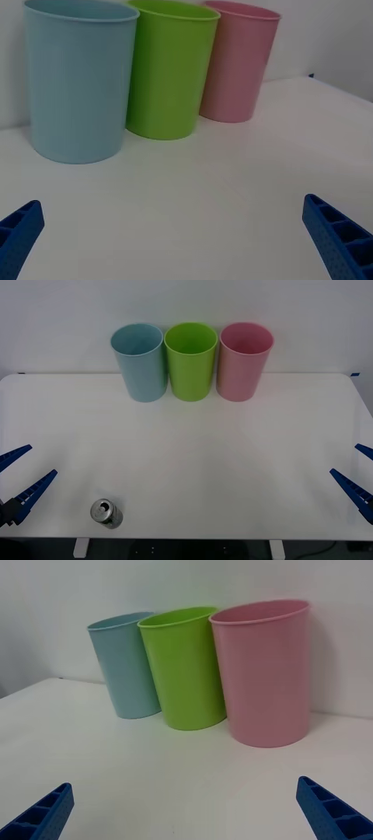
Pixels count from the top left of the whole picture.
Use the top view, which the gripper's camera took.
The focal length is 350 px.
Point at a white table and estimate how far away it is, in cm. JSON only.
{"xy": [186, 223], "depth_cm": 45.4}
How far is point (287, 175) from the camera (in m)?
0.59
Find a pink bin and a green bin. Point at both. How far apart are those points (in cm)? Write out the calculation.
Pink bin: at (238, 60), depth ~ 67.1 cm
Green bin: at (171, 67), depth ~ 57.3 cm
Offset across the image ~ 13.1 cm
Depth offset = 67.1 - 57.3 = 9.8 cm
Total distance = sqrt(offset across the image**2 + depth offset**2) = sqrt(13.1**2 + 9.8**2) = 16.4 cm
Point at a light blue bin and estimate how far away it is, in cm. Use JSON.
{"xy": [78, 79], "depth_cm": 47.3}
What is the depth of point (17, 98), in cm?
58.9
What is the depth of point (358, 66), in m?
1.32
